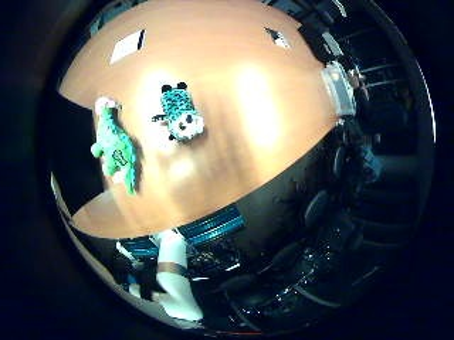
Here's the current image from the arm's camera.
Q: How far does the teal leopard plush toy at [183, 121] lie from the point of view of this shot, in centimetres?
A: I'd say 20.5 cm.
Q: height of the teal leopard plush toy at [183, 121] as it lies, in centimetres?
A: It's 7.7 cm tall.
